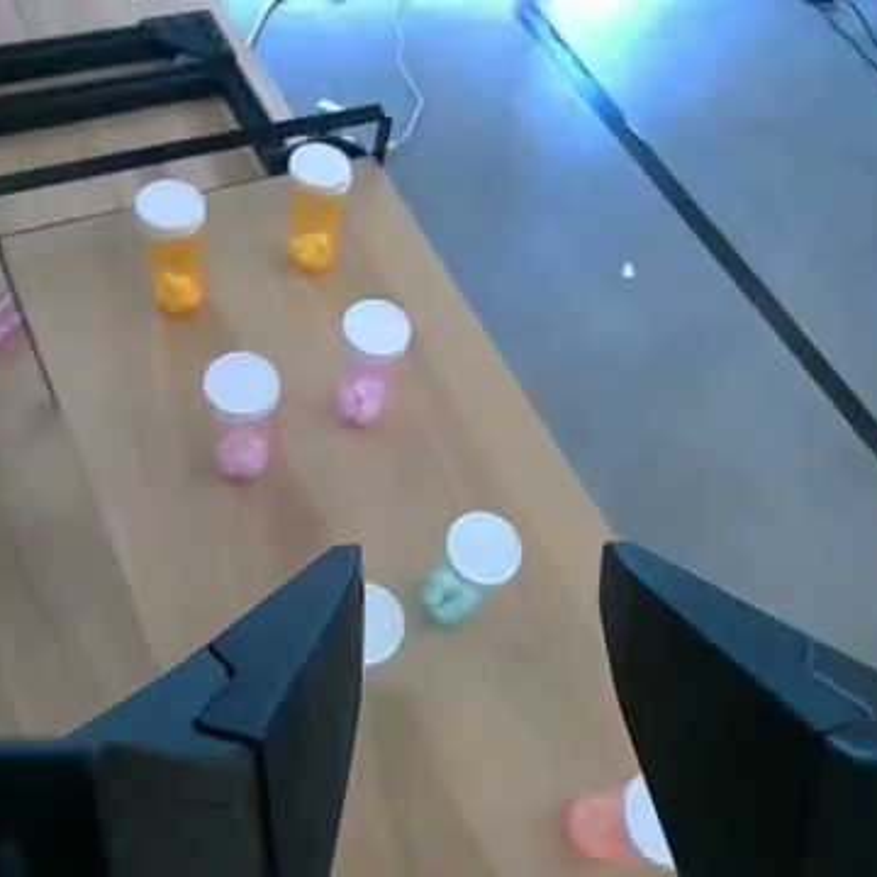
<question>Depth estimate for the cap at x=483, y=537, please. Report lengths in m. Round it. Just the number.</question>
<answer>0.27</answer>
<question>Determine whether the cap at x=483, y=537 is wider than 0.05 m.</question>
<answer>No</answer>
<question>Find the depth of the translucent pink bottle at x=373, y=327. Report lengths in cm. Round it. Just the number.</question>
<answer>31</answer>
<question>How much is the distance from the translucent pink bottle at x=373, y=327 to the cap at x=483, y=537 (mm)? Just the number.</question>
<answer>93</answer>
